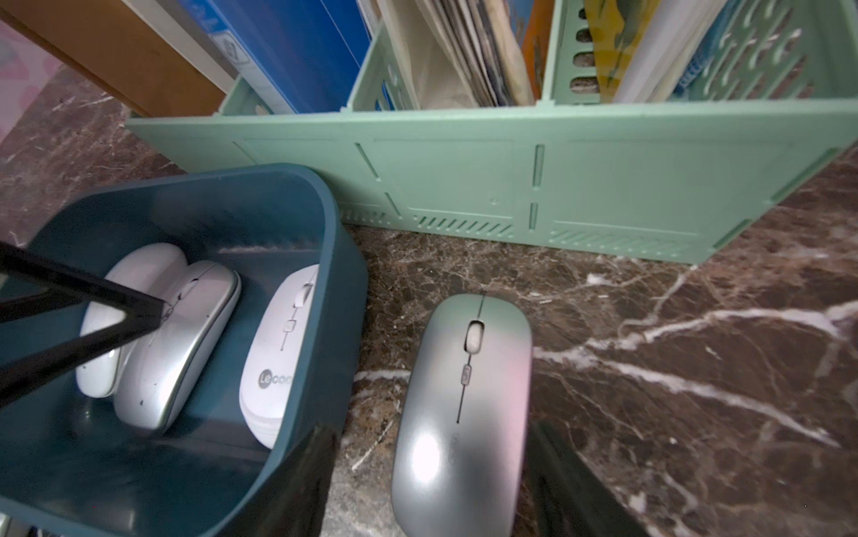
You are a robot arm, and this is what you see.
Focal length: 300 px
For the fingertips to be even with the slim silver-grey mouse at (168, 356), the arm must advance 8 cm.
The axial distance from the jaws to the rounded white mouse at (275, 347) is 6 cm.
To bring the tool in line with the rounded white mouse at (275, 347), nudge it left.
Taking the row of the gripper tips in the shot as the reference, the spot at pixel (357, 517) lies below it.
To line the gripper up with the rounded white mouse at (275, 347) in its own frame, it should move 8 cm left and 2 cm down.
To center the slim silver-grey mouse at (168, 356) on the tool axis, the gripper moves 16 cm left and 4 cm down.
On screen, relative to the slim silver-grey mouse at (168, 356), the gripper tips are lower.
